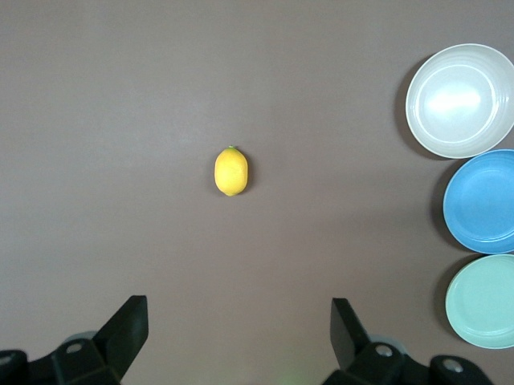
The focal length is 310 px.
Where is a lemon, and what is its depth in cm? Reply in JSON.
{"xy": [230, 168], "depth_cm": 56.4}
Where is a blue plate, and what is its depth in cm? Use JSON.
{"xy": [479, 196], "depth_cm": 58.7}
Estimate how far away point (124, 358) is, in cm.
12.5
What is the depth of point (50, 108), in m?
0.620
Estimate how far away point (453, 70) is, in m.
0.557
